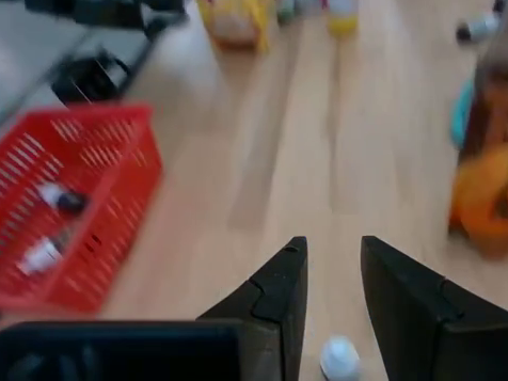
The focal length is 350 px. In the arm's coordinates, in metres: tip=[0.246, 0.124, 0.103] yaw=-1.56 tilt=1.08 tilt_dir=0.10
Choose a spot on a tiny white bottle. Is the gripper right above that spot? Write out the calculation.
Tiny white bottle: at (339, 358)
Going straight down, the gripper lands at: (351, 349)
Offset right in the picture ≈ -0.005 m
Offset up in the picture ≈ -0.014 m
Picture right, in the arm's axes = (cos(yaw), sin(yaw)) = (cos(-1.56), sin(-1.56)) = (0.011, -1.000)
Picture up, in the arm's axes = (-sin(yaw), cos(yaw)) = (1.000, 0.011)
Move = offset right · picture right + offset up · picture up = -0.005 · (0.011, -1.000) + (-0.014) · (1.000, 0.011) = (-0.014, 0.005) m
Goal = tip + move = (0.246, 0.124) + (-0.014, 0.005) = (0.232, 0.129) m
Distance to move = √((-0.014)² + 0.005²) = 0.015 m
Lined up (within 0.02 m)? 0.015 < 0.02, so yes
